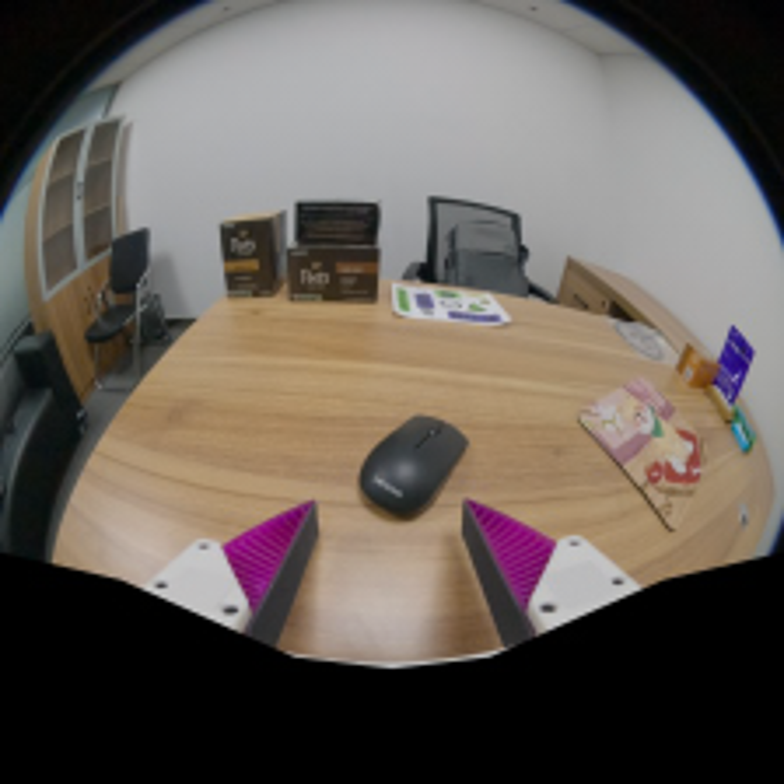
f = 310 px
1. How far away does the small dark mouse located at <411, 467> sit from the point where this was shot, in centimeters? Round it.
22
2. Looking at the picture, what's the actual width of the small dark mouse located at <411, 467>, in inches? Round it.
2
